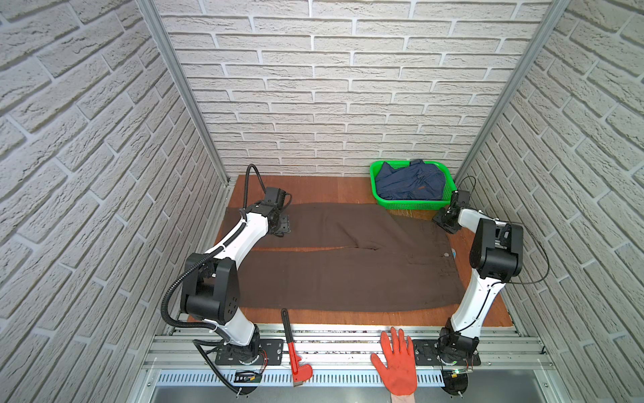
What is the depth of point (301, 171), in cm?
124.3
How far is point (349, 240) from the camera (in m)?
1.00
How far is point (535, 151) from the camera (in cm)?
80.4
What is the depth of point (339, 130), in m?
1.07
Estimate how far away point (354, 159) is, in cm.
119.7
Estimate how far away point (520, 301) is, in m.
0.87
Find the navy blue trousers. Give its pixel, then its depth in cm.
(419, 180), 114.7 cm
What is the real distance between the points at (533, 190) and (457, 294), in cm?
43.7
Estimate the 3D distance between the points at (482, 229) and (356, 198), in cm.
63.6
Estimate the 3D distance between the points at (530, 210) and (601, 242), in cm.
23.2
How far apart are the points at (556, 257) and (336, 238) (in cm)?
71.2
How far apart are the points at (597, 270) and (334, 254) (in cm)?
75.7
